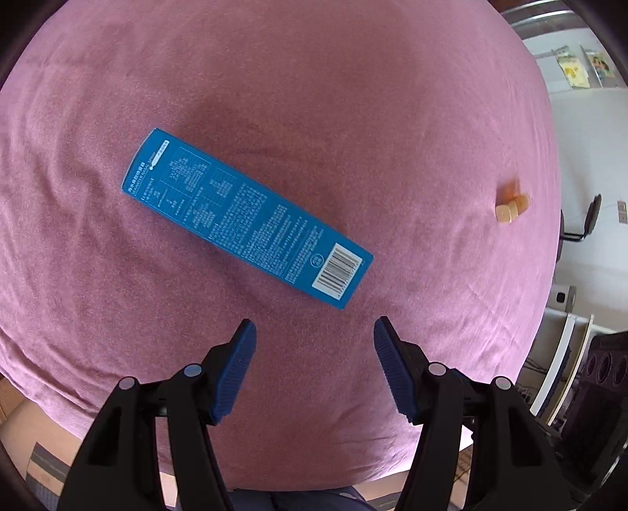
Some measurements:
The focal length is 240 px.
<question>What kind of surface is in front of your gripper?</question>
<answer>A pink cloth-covered surface</answer>
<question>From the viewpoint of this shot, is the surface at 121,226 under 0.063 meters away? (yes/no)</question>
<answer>no</answer>
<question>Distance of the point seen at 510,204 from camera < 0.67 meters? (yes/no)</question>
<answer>yes</answer>
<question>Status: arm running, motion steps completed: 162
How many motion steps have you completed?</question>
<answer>I have completed 162 motion steps.</answer>
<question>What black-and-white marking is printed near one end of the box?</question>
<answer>A barcode</answer>
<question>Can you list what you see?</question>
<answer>I see a blue box and a small orange-tan object on a pink cloth, with my gripper's two fingers at the bottom and some shelves and other items in the background.</answer>
